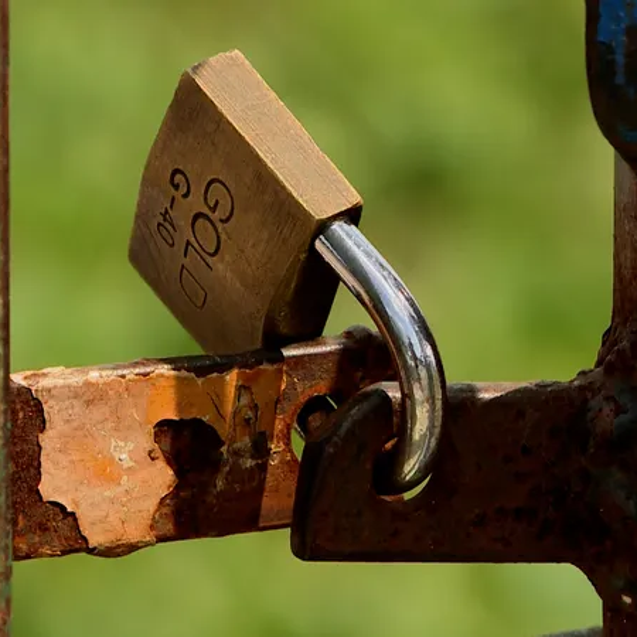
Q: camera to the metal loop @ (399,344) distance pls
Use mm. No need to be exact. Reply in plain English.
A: The camera is 389 millimeters from the metal loop @ (399,344).
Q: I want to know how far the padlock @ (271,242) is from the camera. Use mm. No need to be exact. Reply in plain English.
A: It's 399 millimeters away.
